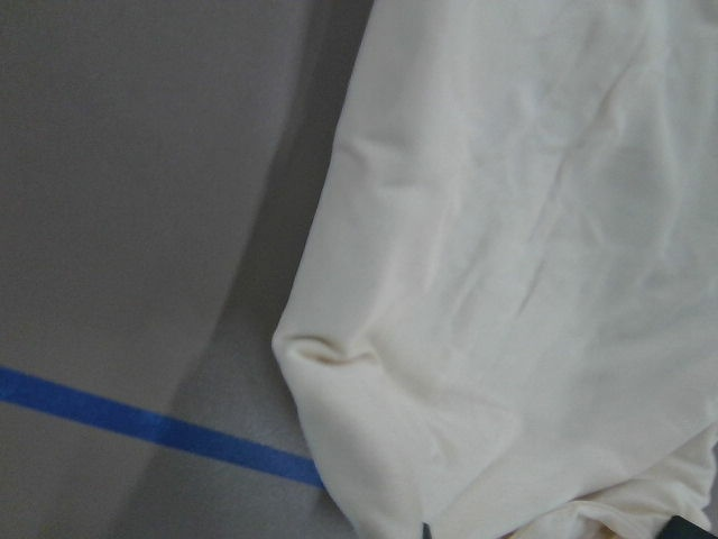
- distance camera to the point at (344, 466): 0.173 metres.
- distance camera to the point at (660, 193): 0.234 metres.
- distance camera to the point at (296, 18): 0.157 metres.
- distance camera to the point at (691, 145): 0.236 metres.
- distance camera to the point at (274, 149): 0.165 metres.
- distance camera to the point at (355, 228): 0.175 metres.
